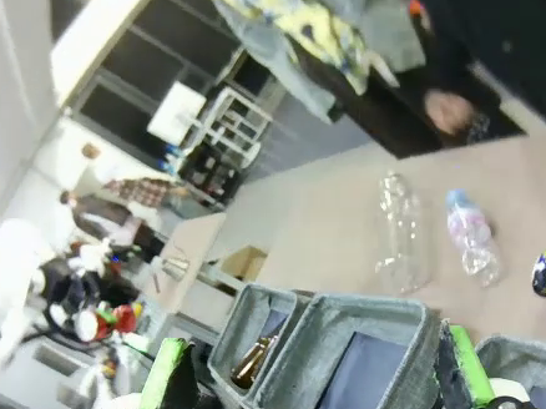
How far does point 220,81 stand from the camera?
232.25 inches

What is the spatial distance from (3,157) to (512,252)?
4704 millimetres

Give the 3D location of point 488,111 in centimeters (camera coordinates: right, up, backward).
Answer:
(64.6, 29.1, -125.5)

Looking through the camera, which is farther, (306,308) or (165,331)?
(165,331)

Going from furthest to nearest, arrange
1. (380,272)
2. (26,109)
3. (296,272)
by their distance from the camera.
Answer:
(26,109)
(296,272)
(380,272)

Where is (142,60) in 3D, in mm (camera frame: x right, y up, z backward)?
(-1723, 1904, -5643)

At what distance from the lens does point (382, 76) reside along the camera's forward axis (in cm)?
114.5

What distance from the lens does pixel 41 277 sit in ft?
2.53

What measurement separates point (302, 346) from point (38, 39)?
12.972 ft

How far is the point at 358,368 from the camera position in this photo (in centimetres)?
67.4

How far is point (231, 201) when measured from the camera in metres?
5.01

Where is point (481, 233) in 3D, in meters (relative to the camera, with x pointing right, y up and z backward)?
(0.279, -0.037, -0.564)

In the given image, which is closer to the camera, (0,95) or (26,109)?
(0,95)

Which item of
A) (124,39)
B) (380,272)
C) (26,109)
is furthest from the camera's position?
(124,39)

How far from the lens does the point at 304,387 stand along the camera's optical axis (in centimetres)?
71.8

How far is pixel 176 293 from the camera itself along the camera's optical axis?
7.743ft

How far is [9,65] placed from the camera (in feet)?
10.62

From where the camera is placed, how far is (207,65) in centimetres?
586.9

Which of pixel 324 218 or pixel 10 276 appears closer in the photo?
pixel 10 276

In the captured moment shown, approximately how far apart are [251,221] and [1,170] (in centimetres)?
269.7

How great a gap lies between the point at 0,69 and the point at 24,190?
85.53 inches

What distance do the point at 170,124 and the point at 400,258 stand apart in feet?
14.59

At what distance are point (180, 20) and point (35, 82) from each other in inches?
90.93
